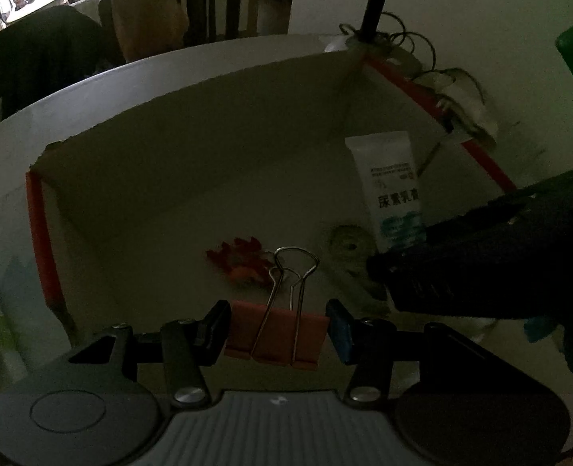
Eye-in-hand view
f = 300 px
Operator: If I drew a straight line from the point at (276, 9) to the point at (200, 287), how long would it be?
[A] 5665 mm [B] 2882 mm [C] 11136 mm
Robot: B
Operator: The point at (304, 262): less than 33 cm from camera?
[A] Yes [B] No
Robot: A
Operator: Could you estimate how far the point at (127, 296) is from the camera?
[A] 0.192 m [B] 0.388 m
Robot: A
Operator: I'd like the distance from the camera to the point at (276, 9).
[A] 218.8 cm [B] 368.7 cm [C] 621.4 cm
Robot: A
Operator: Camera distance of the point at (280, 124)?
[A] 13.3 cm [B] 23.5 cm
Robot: B
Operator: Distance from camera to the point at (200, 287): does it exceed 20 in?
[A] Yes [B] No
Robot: B
